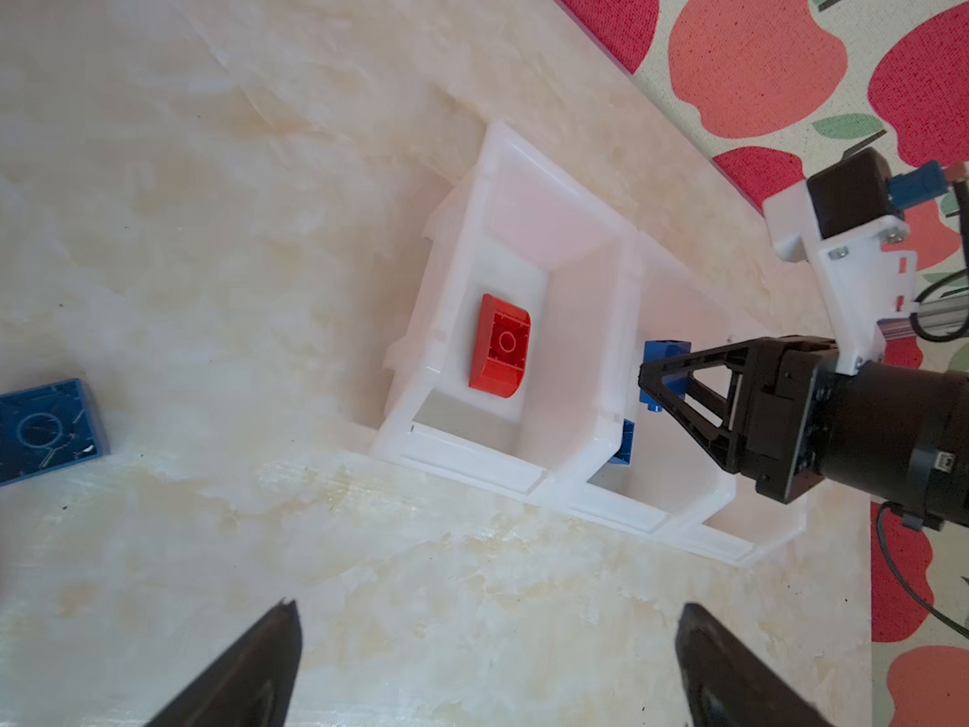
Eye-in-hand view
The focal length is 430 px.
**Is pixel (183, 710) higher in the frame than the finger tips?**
Nope.

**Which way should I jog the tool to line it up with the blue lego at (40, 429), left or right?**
Left, as far as I can tell.

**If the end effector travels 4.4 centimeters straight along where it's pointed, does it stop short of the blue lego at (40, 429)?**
yep

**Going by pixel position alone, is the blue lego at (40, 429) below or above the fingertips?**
The blue lego at (40, 429) appears above the fingertips in the camera image.

